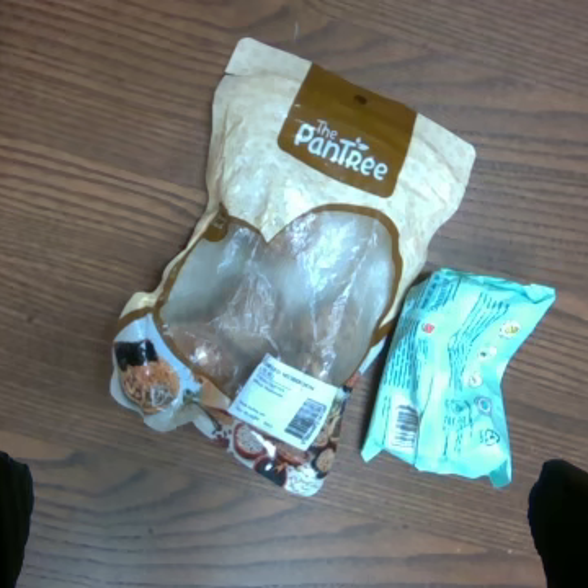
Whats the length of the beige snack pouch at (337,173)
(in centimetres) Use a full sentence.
The true length of the beige snack pouch at (337,173), not its pixel size, is 21.1 cm.
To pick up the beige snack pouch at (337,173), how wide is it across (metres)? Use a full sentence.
For the beige snack pouch at (337,173), the width is 0.120 m.
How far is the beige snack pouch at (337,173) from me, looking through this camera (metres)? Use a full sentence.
The range from the camera to the beige snack pouch at (337,173) is 0.284 m.
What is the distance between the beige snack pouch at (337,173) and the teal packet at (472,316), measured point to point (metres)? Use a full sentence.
A string stretched from the beige snack pouch at (337,173) to the teal packet at (472,316) would measure 0.105 m.
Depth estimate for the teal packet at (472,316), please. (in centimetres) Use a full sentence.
The z-distance from the camera to the teal packet at (472,316) is 28.5 cm.
